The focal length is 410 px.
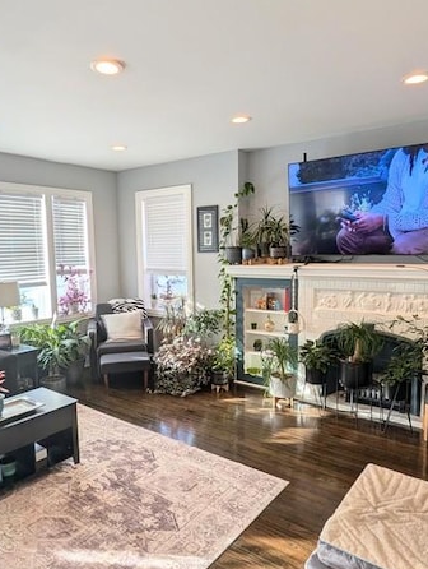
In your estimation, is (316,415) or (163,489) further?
(316,415)

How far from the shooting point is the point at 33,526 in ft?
7.11

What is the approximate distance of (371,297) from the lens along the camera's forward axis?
3.66 m

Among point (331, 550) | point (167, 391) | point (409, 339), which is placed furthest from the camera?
point (167, 391)

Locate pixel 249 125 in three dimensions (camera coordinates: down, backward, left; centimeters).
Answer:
(-135, -351, -28)

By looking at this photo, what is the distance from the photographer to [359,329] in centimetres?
354

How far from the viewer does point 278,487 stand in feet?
8.54

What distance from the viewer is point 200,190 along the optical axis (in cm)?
464

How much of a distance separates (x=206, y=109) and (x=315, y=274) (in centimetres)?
177

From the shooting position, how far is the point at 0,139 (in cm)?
367

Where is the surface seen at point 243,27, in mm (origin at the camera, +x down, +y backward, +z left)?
(-1193, -1915, -129)

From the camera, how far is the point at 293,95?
284 cm

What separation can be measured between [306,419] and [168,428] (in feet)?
4.01

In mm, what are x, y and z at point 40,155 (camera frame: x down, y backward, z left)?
(-1401, -4309, 1905)

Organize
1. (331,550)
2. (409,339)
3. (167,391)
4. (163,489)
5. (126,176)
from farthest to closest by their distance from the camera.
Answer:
(126,176) → (167,391) → (409,339) → (163,489) → (331,550)

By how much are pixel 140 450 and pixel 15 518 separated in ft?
3.22

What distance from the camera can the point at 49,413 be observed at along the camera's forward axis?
2.60m

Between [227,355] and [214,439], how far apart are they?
1.23 m

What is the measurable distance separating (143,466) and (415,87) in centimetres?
313

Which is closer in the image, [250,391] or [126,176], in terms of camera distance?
[250,391]

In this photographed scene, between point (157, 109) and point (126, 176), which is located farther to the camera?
point (126, 176)

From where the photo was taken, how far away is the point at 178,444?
123 inches

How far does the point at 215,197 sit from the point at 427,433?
2959 mm
